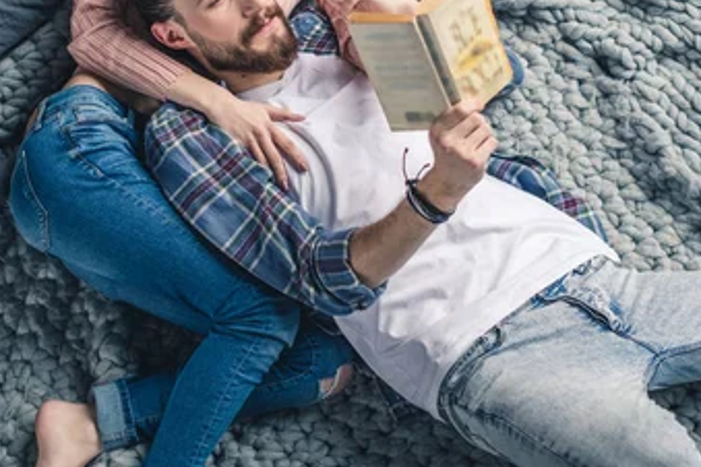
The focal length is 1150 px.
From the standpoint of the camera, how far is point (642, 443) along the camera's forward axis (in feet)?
5.22

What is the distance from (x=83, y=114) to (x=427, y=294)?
23.4 inches

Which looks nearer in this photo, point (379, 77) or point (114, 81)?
point (379, 77)

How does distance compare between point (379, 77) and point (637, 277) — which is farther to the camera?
point (637, 277)

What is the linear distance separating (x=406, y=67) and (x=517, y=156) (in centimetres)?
51

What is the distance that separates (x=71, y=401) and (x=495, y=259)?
2.38ft

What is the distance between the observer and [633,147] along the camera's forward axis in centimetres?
195

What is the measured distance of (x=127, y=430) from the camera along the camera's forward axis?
1.80m

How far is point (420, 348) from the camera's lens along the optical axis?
1688 millimetres

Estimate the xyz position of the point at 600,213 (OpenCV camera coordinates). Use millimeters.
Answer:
(425, -33, 1935)

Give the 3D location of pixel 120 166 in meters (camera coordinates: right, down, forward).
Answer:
(-0.35, -0.10, 1.74)

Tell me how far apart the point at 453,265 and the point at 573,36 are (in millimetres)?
527

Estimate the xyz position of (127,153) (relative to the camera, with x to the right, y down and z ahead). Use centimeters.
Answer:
(-34, -12, 177)

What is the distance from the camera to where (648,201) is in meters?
1.95

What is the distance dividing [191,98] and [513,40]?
0.60 m

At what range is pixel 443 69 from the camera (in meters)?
1.41

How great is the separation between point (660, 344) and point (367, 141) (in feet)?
1.79

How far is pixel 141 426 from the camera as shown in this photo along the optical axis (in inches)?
71.1

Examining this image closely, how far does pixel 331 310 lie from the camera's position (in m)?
1.67

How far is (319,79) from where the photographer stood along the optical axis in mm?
1855
